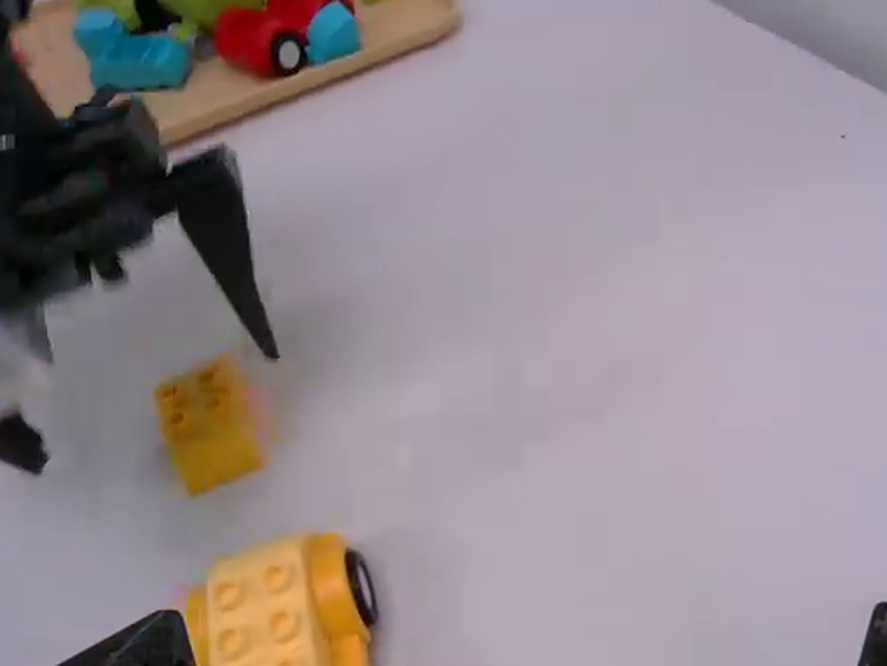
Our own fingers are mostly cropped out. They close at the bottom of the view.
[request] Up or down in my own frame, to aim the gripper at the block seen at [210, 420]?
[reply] down
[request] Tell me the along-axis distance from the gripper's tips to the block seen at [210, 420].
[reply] roughly 17.9 cm
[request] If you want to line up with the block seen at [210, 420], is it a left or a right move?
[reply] left
